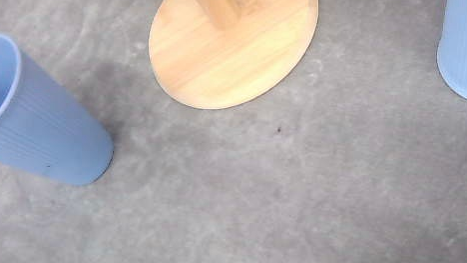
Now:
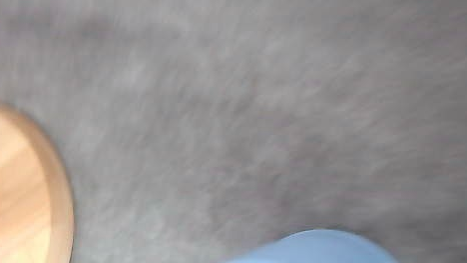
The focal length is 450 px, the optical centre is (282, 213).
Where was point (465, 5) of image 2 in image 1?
out of view
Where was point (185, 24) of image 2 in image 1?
out of view
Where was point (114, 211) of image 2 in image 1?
[347, 4]
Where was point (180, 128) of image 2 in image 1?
out of view
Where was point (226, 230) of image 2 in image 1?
[430, 6]
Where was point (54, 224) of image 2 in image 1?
[310, 6]
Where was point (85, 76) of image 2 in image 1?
out of view
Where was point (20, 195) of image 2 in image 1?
out of view
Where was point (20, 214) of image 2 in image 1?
[287, 1]
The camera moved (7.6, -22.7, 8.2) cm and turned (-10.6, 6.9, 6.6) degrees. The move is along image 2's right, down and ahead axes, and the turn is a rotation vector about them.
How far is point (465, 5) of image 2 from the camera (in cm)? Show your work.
Match in image 1: out of view, so can't triangulate
Depth by eye ≈ 20.7 cm
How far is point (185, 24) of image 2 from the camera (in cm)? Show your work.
Match in image 1: out of view, so can't triangulate
Depth by eye ≈ 23.9 cm
